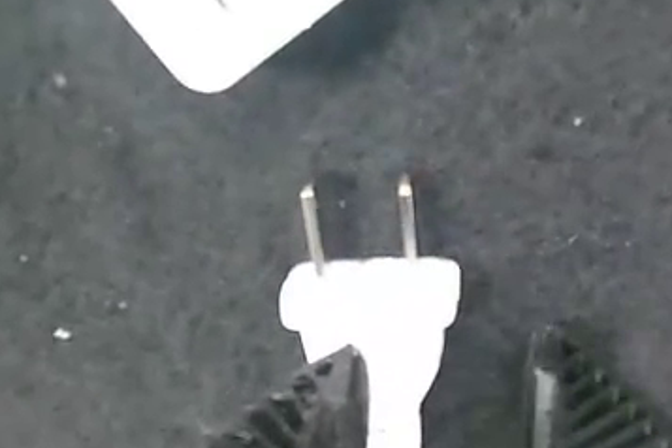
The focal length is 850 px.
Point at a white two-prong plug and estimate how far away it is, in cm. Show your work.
Location: (383, 305)
Edge pixels: (282, 315), (442, 347)
Size in the image = sqrt((442 - 282)^2 + (347 - 315)^2) = 163 px
True size: about 2.3 cm
Depth = focal length * true size / size in the image = 850 * 2.3 / 163 = 12.0 cm
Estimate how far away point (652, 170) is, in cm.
11.2
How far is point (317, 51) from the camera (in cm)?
10.5
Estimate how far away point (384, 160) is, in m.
0.111
